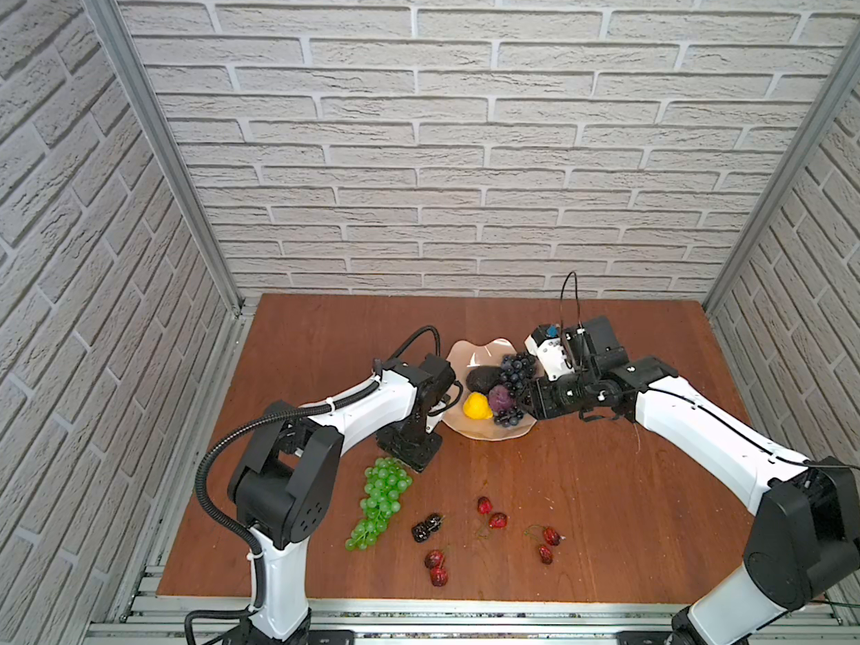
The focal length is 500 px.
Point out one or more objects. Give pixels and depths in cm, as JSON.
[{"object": "yellow fake lemon", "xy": [476, 404], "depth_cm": 99.9}, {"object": "purple fake fig", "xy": [499, 397], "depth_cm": 100.1}, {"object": "black fake berry pair", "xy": [421, 531], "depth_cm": 86.1}]
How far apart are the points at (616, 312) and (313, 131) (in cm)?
80.5
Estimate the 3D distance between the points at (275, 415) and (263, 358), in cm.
64.6
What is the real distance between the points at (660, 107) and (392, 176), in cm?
52.5
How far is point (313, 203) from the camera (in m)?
1.072
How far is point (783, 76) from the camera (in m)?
0.878
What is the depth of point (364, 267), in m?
1.200
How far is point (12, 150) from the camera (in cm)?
61.6
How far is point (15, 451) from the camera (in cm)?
63.1
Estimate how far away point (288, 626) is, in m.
0.628
